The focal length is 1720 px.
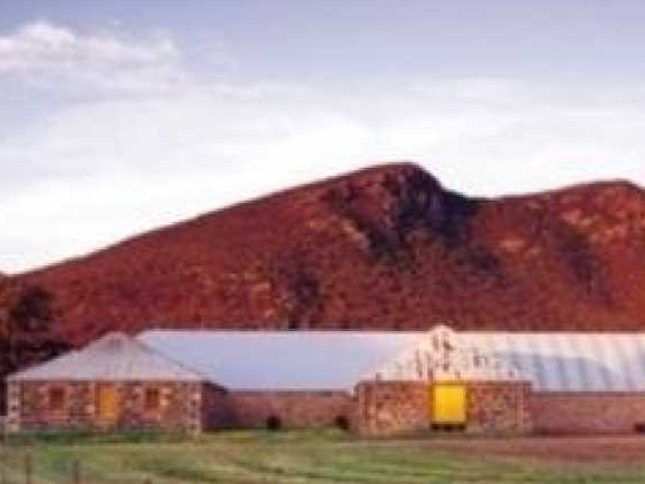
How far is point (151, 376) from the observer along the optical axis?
6746 centimetres

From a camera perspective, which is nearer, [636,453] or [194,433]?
[636,453]

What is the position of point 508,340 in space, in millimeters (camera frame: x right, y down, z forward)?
(8170, 4337, 75481)

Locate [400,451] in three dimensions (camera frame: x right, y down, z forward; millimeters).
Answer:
(2256, 6053, 49644)

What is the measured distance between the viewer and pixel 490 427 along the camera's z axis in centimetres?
6765

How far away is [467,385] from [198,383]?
10.6m

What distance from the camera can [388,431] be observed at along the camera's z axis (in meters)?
66.2

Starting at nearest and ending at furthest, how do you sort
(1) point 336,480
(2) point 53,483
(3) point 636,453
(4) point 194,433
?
(2) point 53,483, (1) point 336,480, (3) point 636,453, (4) point 194,433

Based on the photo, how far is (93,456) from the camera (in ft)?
160

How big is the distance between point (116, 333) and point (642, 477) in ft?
113

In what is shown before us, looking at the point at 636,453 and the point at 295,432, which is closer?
the point at 636,453

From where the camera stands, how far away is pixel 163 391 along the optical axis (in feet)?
220

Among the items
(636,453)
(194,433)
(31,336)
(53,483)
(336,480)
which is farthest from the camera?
(31,336)

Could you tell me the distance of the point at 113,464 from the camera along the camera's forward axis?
4511 cm

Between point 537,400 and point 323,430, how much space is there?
9.28m

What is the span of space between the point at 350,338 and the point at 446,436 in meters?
15.0

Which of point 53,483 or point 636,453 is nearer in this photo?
point 53,483

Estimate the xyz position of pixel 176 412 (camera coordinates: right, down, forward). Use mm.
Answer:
(-5656, 6583, 66916)

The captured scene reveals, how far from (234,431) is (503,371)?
1094cm

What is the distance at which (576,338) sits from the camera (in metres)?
75.7

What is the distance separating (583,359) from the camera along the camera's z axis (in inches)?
2886

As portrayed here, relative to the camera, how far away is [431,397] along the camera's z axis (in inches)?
2664

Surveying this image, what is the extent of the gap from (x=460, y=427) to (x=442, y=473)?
89.0ft
